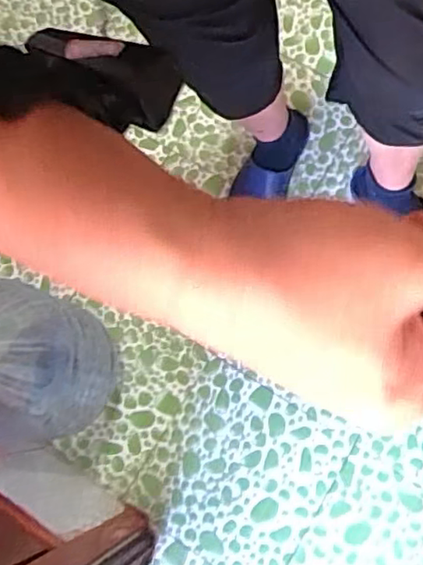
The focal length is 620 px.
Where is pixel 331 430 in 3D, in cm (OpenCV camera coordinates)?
(20.9, 25.1, 109.1)

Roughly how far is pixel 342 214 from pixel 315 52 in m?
1.136

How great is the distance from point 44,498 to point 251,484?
344mm

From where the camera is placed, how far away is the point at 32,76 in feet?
0.814

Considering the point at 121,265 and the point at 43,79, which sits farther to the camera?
the point at 43,79

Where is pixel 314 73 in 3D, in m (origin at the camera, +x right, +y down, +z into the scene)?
(0.210, -0.426, 1.228)

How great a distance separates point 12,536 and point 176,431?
0.296 m

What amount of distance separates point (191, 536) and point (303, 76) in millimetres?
875

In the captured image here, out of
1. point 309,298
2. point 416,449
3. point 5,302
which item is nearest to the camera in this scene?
point 309,298

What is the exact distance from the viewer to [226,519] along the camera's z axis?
3.560 ft

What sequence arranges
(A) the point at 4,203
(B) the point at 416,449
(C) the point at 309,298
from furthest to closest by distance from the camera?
(B) the point at 416,449 → (A) the point at 4,203 → (C) the point at 309,298

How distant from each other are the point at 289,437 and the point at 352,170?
507 millimetres

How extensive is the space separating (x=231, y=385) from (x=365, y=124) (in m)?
0.520

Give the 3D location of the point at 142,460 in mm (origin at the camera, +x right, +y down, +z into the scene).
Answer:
(-117, 303, 1122)

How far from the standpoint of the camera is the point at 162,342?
1166 mm

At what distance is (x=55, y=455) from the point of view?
3.711 ft

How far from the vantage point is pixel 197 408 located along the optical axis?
1135 millimetres

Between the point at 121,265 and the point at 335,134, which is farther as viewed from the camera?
the point at 335,134

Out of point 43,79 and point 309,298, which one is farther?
point 43,79

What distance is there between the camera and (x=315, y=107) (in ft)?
3.969

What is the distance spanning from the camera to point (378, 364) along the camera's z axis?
0.203 meters

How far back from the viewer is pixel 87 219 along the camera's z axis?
8.10 inches

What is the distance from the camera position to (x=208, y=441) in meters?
1.115
